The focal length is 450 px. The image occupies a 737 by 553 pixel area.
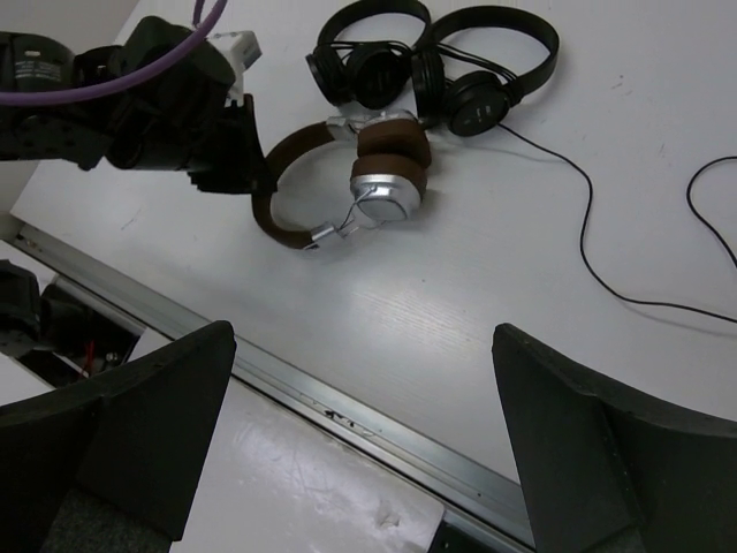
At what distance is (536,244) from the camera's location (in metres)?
0.438

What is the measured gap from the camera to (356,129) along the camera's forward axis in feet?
1.656

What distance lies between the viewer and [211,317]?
0.538m

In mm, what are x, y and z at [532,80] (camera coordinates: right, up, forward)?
(155, 195, 453)

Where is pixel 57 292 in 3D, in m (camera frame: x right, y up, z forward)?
(-0.453, -0.026, 0.629)

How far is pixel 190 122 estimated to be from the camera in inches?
14.13

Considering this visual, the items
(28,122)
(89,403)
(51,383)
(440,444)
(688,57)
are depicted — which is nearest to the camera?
(89,403)

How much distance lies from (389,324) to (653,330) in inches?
9.37

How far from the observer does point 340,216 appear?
521 millimetres

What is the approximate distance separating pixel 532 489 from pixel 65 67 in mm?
380

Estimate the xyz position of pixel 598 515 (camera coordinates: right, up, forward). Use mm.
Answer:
(38, -42, 77)

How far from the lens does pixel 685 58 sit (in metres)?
0.445

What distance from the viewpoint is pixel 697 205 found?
402 mm

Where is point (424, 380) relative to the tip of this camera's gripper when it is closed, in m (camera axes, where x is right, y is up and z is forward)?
(0.050, -0.084, 0.287)

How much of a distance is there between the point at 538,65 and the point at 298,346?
1.328 ft

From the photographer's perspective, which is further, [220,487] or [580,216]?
[220,487]

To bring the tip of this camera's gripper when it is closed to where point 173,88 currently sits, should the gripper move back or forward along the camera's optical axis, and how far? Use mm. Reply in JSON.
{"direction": "forward", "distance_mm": 181}

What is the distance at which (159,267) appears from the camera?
58.8 cm

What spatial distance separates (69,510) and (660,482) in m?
0.089

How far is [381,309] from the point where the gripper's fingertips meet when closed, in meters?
0.322

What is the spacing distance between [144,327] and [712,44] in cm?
69.8

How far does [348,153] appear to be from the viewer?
21.36 inches

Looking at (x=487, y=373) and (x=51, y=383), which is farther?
(x=51, y=383)

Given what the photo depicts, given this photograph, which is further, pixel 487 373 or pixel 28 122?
pixel 487 373

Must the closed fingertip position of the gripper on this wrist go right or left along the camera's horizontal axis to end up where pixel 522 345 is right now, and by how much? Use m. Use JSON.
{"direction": "right", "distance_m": 0.044}

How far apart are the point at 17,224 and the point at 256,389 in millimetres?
557

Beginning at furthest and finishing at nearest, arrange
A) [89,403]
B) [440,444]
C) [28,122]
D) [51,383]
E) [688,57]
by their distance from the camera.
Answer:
[51,383]
[688,57]
[440,444]
[28,122]
[89,403]
